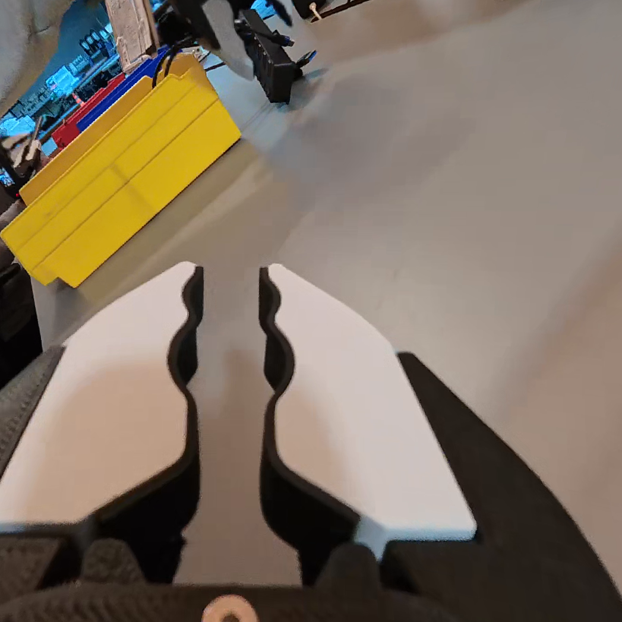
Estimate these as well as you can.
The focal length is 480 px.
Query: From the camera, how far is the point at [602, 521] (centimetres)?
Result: 14.4 cm.
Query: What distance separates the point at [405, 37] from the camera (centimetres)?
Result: 46.2 cm.
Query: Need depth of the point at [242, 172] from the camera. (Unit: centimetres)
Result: 46.8 cm.
